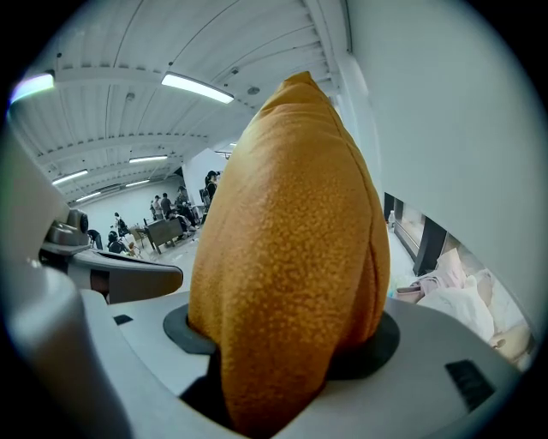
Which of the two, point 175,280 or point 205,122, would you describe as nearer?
point 175,280

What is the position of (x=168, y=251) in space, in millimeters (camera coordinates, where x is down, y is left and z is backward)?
(743, 2634, -2526)

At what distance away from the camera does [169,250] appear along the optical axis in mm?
2588

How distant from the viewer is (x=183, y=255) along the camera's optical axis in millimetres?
2246

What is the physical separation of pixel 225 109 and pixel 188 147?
2147 mm

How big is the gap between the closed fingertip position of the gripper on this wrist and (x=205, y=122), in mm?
3993

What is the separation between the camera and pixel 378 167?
118.8 cm

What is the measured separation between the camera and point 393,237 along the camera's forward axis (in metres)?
0.976

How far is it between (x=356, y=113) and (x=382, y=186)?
895 millimetres

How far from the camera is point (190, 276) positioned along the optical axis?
1.599 meters

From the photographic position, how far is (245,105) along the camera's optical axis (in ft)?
7.666

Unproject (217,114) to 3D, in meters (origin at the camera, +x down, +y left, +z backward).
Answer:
(-2.546, 1.428, -2.417)

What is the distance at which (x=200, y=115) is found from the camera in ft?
7.402

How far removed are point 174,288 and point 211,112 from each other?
3675 millimetres

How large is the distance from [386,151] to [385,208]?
0.662m

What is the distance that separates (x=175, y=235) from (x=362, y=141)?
4.198 m

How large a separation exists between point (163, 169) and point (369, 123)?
6.251 meters

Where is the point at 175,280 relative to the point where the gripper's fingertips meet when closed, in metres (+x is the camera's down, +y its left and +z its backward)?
(0.007, 0.094, 0.004)

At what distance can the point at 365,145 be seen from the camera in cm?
118.9

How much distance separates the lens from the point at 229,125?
9.826ft

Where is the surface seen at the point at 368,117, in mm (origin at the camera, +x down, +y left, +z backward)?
(-1157, -1023, -1041)
